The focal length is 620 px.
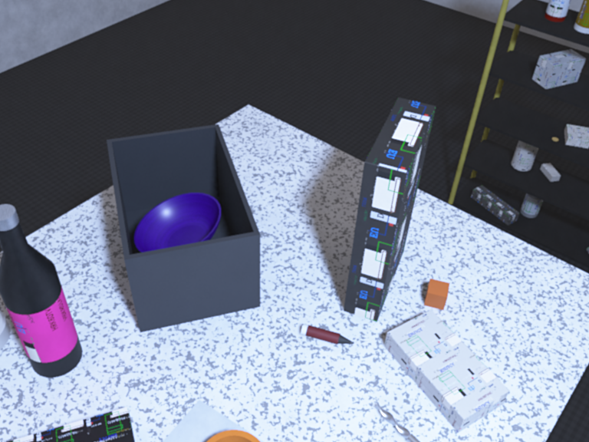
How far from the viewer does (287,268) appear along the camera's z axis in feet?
3.666

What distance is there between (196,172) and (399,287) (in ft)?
1.434

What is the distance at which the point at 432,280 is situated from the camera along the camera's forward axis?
3.487 feet

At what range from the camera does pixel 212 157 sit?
1179 millimetres

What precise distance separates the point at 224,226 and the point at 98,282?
25.0 centimetres

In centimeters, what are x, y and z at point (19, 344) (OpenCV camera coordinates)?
(-43.1, 19.4, 97.8)

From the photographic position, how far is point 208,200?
41.25 inches

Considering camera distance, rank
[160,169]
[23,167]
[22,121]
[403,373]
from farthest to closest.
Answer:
[22,121], [23,167], [160,169], [403,373]

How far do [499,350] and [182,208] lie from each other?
576 millimetres

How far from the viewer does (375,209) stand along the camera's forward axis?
2.885 feet

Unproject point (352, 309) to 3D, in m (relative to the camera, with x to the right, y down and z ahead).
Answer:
(0.096, 0.148, 1.038)

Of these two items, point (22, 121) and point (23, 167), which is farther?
point (22, 121)

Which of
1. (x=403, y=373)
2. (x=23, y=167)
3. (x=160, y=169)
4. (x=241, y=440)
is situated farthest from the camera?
(x=23, y=167)

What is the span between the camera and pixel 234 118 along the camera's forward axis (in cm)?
145.8

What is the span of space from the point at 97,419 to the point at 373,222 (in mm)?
475

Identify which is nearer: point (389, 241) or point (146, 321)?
point (389, 241)

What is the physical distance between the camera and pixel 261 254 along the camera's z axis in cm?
114.0

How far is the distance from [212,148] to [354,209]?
0.999 ft

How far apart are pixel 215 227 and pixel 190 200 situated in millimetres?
111

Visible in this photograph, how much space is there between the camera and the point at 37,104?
273.2 cm

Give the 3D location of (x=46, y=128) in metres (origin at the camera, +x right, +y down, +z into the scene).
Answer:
(-1.037, -0.386, 2.604)

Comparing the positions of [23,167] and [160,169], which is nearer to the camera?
[160,169]

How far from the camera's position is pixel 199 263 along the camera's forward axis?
0.938 meters
